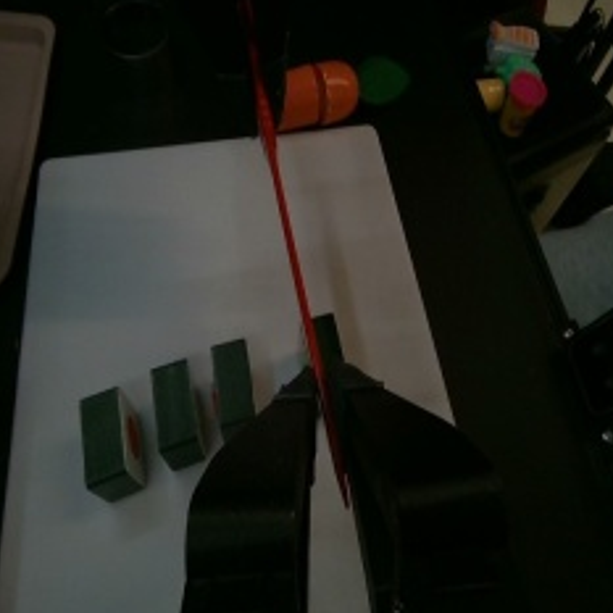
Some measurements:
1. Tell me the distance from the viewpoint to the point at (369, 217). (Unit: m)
0.273
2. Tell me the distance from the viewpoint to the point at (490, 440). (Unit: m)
0.219
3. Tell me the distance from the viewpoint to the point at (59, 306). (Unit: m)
0.240
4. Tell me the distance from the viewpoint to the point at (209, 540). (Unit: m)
0.070
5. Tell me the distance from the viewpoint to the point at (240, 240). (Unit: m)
0.262
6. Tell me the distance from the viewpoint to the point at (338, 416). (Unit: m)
0.122
